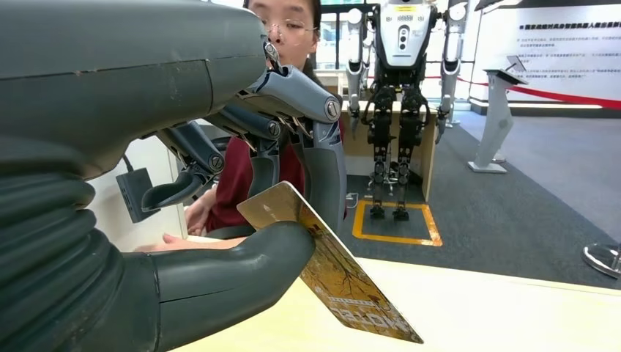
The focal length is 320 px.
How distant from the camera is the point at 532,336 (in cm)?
40.6

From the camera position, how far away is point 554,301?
0.461 metres

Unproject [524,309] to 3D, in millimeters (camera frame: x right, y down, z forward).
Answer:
(307, 195, 449)

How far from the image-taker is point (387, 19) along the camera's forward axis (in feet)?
5.657

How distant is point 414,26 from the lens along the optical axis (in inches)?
67.66

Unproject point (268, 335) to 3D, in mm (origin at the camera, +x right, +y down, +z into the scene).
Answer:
(-56, 212, 414)

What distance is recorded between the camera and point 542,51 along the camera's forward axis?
15.339ft

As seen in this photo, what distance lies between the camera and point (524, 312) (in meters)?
0.445

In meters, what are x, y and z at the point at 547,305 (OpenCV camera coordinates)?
(0.344, 0.191, 0.456)

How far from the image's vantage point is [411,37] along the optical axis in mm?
1741

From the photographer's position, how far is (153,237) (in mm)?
544

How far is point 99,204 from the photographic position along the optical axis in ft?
1.432
